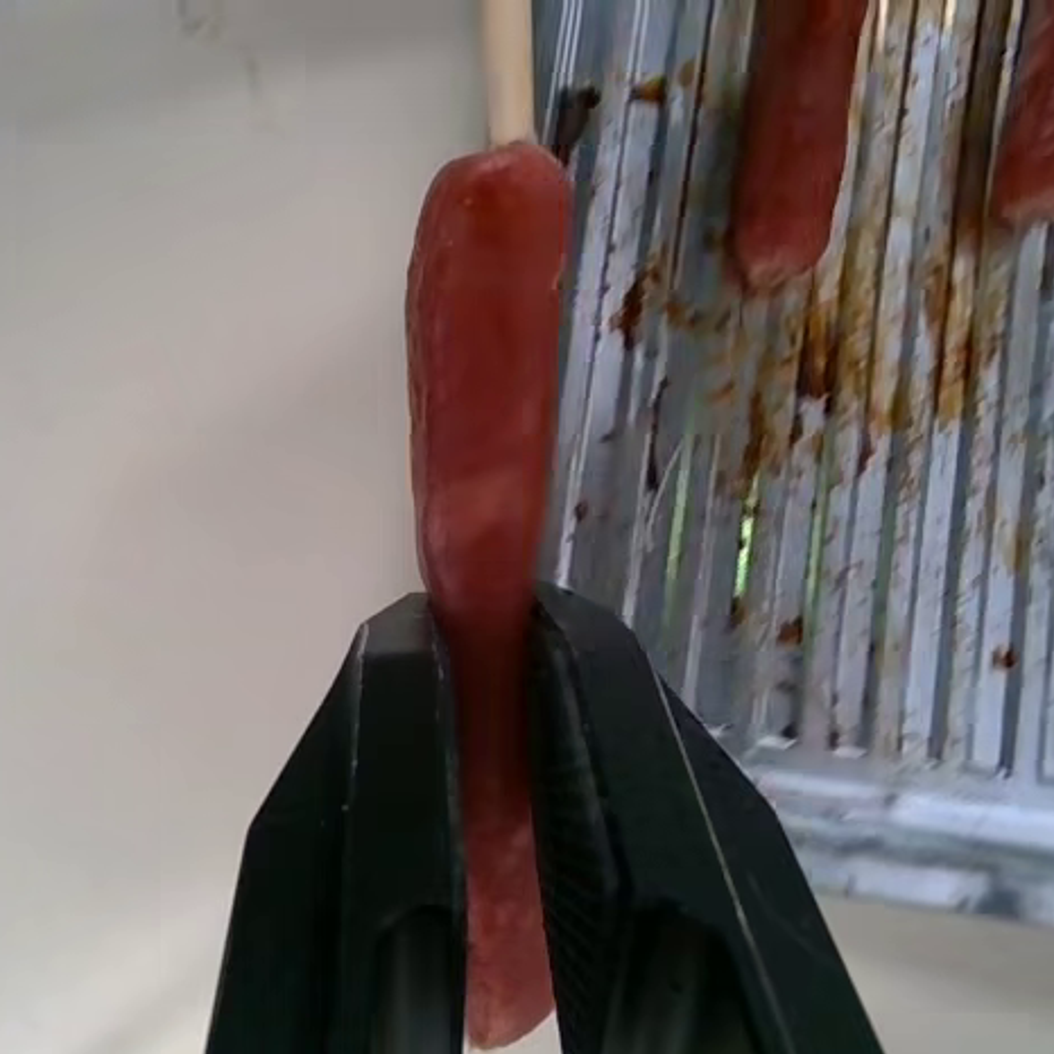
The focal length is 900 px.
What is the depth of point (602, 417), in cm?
16.7
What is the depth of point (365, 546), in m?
0.166
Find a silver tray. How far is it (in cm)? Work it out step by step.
Pixel: (865, 496)
Endpoints: (856, 98), (856, 894)
Size in pixels = 894 − 98 = 796 px
Physical size ≈ 14.7 cm
Distance from the camera = focal length × physical size / size in pixels = 900 × 14.7 / 796 = 16.6 cm
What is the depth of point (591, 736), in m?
0.067
